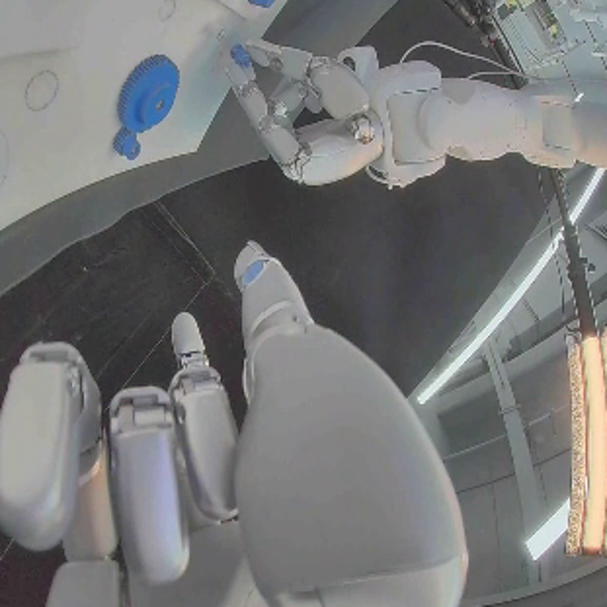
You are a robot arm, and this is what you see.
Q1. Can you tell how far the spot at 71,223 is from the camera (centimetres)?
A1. 19.8 centimetres or so.

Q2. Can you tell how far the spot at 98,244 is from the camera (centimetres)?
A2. 63.4 centimetres or so.

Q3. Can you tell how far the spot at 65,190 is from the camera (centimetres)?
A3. 16.5 centimetres or so.

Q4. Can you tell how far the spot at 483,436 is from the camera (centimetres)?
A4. 218.7 centimetres or so.

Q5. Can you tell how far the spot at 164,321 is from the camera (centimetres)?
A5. 75.3 centimetres or so.

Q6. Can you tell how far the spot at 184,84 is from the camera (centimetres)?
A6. 22.5 centimetres or so.

